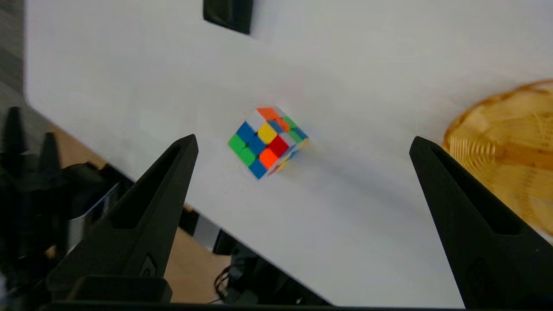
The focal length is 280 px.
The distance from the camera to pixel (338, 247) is 35.8 centimetres.
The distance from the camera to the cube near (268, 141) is 30.5 centimetres.
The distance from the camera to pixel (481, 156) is 26.8 centimetres.
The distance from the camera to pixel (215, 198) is 42.6 centimetres.
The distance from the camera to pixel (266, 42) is 36.3 centimetres.
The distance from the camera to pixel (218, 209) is 42.7 centimetres.
